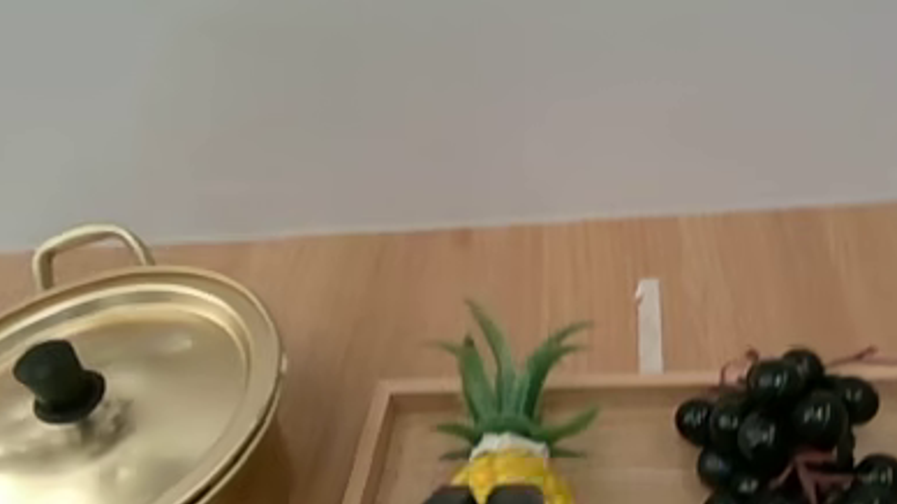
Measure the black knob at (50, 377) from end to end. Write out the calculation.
True size ≈ 3.5 cm
Endpoints: (24, 351), (88, 415)
Size in pixels = sqrt((88 - 24)^2 + (415 - 351)^2) = 91 px
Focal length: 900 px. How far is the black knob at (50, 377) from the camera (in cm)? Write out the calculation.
Distance from the camera = focal length * true size / size in pixels = 900 * 3.5 / 91 = 34.6 cm
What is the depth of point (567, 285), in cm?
50.6
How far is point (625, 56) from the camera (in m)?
0.477
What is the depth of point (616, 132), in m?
0.509
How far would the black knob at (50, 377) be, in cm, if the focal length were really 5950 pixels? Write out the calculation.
Distance from the camera = focal length * true size / size in pixels = 5950 * 3.5 / 91 = 228.8 cm
